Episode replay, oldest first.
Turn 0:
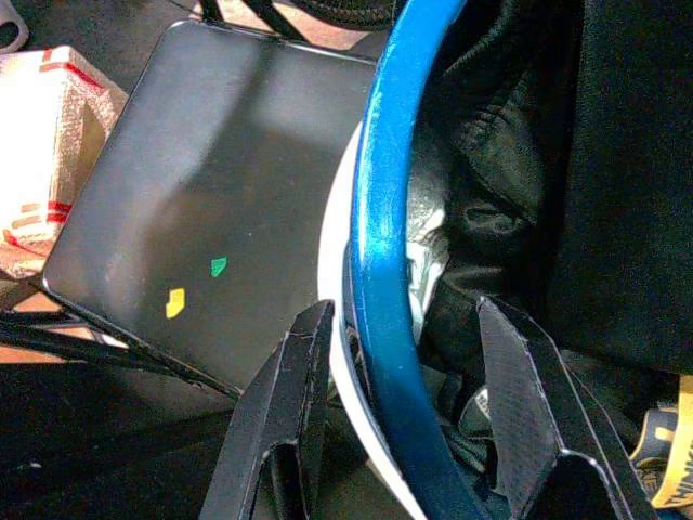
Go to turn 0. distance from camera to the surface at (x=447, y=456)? 4.1in
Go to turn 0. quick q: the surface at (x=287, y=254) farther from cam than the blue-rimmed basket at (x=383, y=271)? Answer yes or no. Yes
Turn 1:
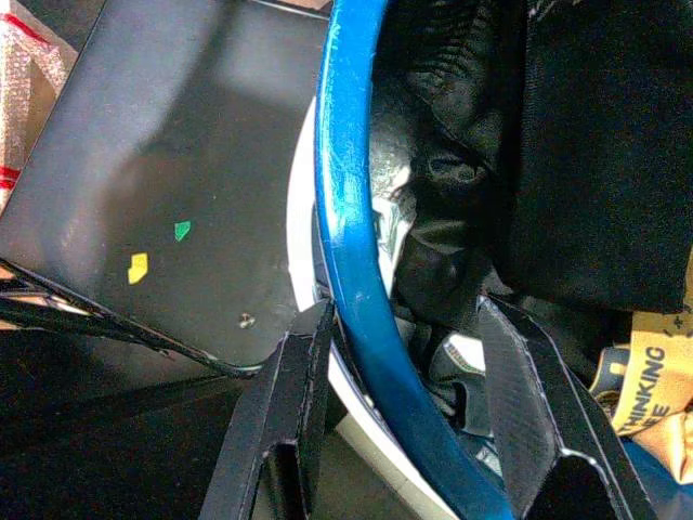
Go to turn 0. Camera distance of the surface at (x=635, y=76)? 5.4in
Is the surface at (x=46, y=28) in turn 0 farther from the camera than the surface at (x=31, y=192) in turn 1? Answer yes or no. Yes
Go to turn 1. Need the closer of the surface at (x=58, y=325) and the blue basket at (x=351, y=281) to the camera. The blue basket at (x=351, y=281)
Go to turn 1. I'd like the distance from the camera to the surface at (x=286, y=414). 2.8in
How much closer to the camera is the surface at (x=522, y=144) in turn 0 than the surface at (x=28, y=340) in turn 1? 8.5in
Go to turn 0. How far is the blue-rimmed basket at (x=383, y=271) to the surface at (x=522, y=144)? 3.9in
